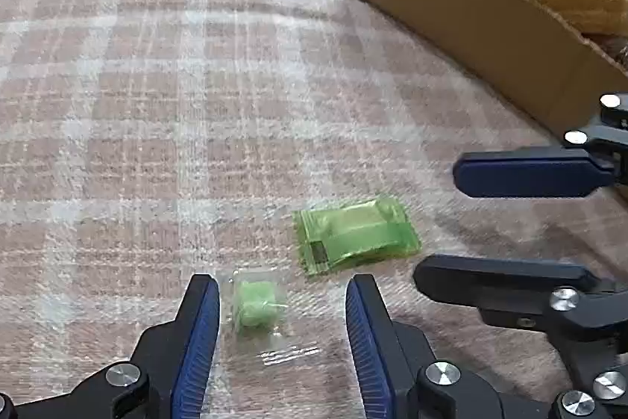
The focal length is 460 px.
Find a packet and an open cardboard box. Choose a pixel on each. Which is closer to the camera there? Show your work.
Packet: pixel (356, 234), depth ≈ 16.5 cm
Open cardboard box: pixel (471, 25), depth ≈ 23.1 cm
Depths: 16.5 < 23.1
Closer: packet
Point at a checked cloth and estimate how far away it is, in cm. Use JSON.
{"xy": [31, 137], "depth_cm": 16.8}
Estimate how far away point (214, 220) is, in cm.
16.3
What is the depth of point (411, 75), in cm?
23.8
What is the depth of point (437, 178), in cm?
19.6
